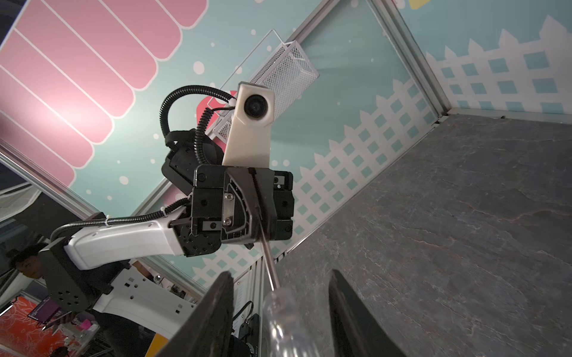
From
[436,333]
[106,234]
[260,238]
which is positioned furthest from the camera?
[106,234]

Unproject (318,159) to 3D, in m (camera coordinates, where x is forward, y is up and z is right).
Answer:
(0.643, 0.033, 0.119)

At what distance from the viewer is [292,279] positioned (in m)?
0.545

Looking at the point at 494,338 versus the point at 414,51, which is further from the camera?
the point at 414,51

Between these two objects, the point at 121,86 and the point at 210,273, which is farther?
the point at 210,273

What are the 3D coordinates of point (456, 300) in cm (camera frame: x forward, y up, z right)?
(27.9, -17.0, 24.4)

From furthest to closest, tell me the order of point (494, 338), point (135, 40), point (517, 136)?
point (135, 40)
point (517, 136)
point (494, 338)

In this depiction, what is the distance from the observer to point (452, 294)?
287 millimetres

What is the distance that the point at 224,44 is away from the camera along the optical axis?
0.539 m

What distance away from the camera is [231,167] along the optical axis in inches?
7.31

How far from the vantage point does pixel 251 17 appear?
524 mm

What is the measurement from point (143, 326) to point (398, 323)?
0.443 metres

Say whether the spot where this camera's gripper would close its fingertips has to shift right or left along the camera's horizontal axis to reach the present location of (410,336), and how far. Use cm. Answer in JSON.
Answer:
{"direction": "right", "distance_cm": 18.6}

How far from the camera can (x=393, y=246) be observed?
1.315 ft

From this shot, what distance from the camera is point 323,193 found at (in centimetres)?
68.0

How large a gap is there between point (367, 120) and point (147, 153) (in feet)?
2.240

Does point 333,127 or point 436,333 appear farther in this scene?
point 333,127

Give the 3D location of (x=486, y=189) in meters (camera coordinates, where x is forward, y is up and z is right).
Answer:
(0.347, -0.030, 0.357)

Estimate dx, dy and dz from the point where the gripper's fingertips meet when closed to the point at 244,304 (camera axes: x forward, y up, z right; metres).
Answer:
(0.534, -0.342, -0.114)

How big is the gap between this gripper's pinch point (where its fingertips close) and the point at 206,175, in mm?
124

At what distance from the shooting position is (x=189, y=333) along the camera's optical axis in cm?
6.4

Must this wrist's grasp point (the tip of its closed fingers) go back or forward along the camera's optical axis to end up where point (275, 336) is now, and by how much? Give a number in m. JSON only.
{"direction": "back", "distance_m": 0.018}

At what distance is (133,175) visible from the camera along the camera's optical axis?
63.5 centimetres

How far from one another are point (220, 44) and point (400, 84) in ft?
1.707

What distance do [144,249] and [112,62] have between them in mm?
519

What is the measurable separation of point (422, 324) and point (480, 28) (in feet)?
1.646

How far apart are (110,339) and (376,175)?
738 millimetres
